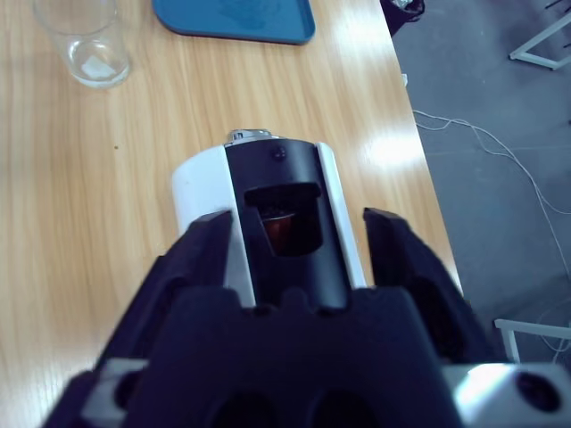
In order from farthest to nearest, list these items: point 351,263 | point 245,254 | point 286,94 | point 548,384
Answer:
1. point 286,94
2. point 351,263
3. point 245,254
4. point 548,384

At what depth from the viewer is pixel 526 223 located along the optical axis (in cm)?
171.9

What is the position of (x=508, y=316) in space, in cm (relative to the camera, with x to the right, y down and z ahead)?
(125.3, 52.0, 151.7)

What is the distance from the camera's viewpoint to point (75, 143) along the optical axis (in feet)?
0.957

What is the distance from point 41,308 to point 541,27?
3.817 metres

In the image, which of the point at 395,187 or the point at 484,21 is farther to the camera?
the point at 484,21

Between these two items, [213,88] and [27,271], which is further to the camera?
[213,88]

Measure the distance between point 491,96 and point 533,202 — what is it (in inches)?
30.97

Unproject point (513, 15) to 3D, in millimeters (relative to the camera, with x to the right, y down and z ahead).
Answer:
(1891, -1812, 2159)

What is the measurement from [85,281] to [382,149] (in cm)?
44.2

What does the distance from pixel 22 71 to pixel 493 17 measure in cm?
299.1

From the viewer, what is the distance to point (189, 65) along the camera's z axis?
13.88 inches

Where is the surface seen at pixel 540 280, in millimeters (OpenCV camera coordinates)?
(1592, 347, 1673)

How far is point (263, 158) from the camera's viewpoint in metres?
0.127

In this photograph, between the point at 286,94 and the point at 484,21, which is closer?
the point at 286,94

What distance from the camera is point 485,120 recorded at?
1.749 metres

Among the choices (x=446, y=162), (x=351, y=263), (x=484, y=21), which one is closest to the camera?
(x=351, y=263)

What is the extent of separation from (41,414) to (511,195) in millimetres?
2255

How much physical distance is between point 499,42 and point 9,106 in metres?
2.869

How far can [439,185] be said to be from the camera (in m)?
1.501

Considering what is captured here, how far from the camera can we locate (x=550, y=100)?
211.9cm

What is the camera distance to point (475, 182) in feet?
5.285

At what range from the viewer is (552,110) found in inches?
82.70
